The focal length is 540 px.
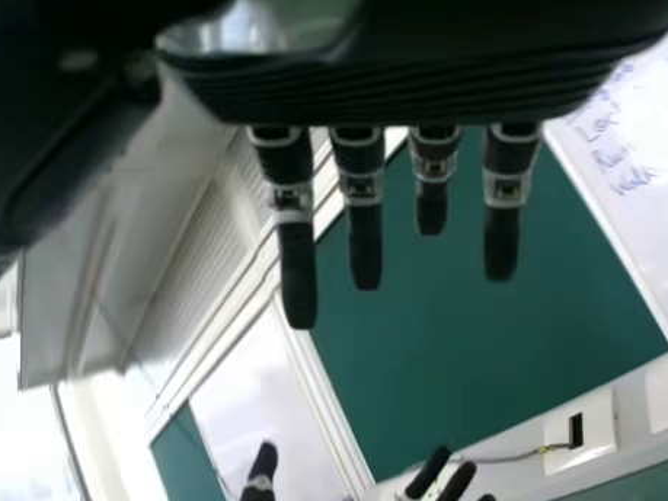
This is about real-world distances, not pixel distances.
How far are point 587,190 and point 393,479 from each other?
0.511m

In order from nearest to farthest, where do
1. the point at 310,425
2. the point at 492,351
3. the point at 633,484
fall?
the point at 633,484, the point at 492,351, the point at 310,425

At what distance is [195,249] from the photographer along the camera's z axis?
122.5cm

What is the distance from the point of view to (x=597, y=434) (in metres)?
0.491

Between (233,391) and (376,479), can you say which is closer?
(376,479)

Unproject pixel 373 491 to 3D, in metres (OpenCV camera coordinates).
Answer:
(0.057, 0.383, 0.815)

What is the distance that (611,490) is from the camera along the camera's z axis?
17.18 inches

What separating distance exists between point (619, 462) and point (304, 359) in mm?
569

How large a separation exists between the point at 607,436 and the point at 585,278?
0.169 m

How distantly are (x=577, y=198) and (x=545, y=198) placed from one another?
3.8 centimetres

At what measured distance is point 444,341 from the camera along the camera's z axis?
2.267ft

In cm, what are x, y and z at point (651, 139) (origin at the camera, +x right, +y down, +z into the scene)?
(32.0, -11.6, 48.8)

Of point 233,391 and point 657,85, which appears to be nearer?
point 657,85

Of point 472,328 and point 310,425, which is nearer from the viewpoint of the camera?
point 472,328

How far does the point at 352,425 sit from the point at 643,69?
656 millimetres

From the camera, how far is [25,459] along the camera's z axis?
1943 millimetres

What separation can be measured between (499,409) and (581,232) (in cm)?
24.1

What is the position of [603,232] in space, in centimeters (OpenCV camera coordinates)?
(28.3, -2.0, 52.9)

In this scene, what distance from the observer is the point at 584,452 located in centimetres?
49.5

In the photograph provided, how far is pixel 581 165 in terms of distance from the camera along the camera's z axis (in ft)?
1.779

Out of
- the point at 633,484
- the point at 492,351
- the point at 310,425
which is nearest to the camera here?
the point at 633,484

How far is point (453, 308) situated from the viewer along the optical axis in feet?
2.219

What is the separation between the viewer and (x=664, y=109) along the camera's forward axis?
0.474 m
